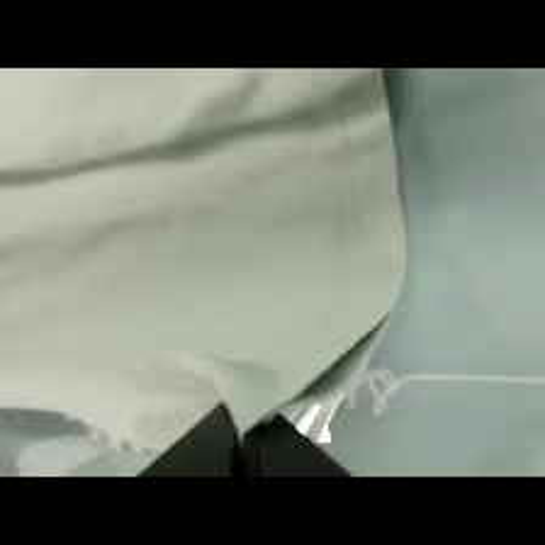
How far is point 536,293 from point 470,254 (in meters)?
0.024

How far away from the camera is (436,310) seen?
20.8cm

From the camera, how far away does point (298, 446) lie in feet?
0.486

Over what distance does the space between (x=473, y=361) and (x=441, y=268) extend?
39 millimetres

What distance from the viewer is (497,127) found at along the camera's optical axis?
0.171 m

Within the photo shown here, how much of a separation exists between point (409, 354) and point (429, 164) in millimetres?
76

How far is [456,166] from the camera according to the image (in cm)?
18.2

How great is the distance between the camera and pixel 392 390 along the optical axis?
235 mm

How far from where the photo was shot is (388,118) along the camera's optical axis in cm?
18.6

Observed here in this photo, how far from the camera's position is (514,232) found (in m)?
0.181

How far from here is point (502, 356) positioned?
0.664 ft

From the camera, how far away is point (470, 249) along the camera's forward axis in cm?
19.1

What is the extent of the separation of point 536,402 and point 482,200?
7.8 cm

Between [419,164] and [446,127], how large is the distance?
0.047 feet

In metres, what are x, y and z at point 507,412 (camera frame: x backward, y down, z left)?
(-0.211, 0.041, -0.102)

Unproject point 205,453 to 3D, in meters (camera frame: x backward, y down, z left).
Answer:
(-0.142, 0.038, 0.008)

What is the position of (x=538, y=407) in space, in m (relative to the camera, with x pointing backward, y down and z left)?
(-0.203, 0.038, -0.110)

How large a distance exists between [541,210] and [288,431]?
105mm
